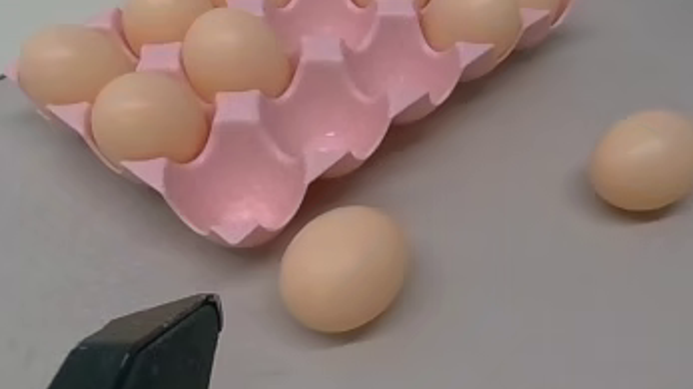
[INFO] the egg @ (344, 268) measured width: 1.6 inches.
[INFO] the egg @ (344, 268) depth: 9.6 inches.
